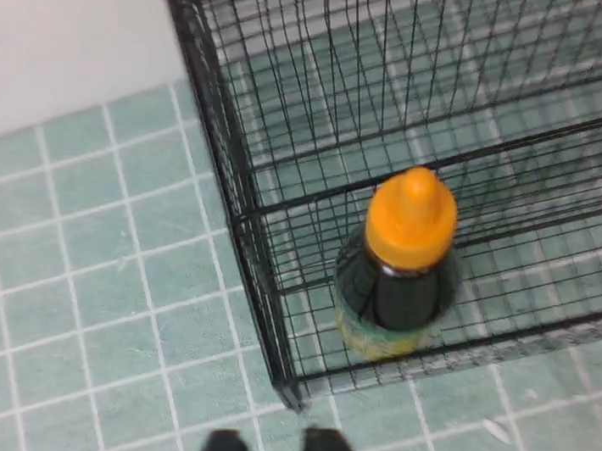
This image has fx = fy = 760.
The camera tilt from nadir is 23 deg.
